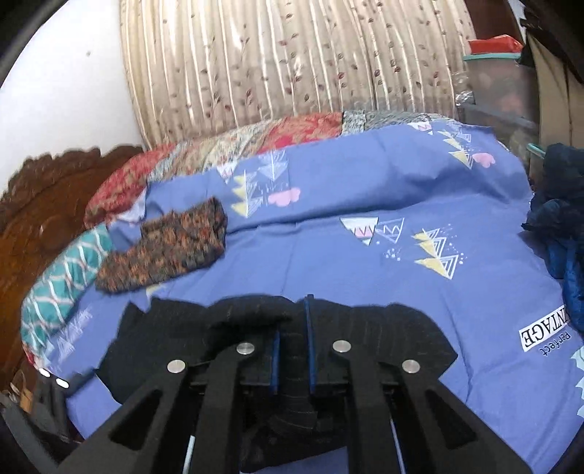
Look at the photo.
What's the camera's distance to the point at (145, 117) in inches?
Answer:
Looks like 42.0 in.
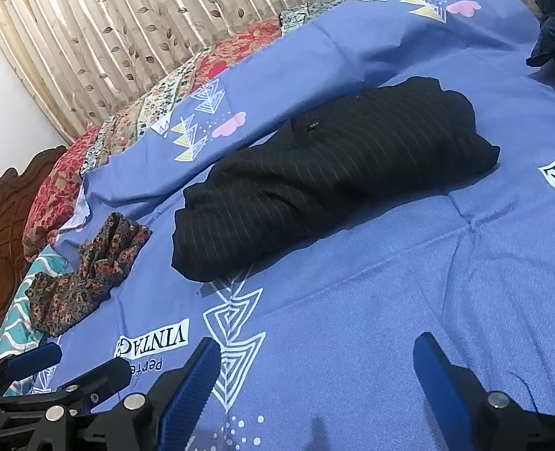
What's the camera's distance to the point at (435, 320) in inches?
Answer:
Looks like 7.3 in.
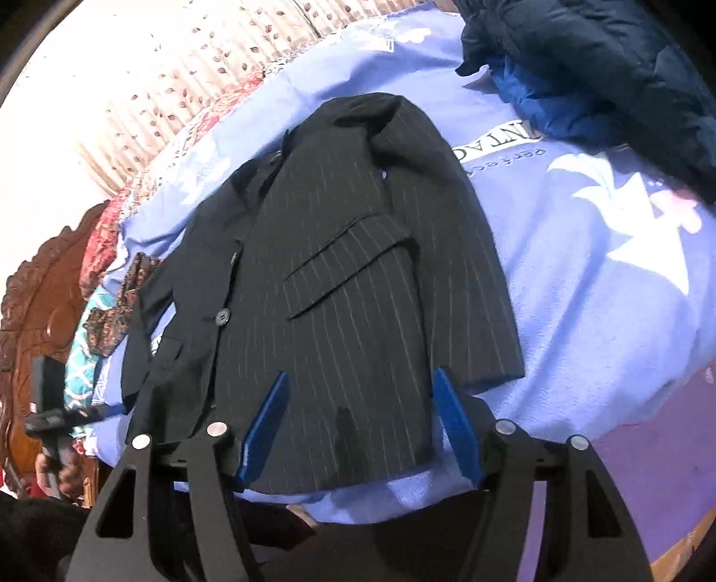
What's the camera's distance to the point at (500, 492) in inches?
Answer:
Looks like 1.9 in.
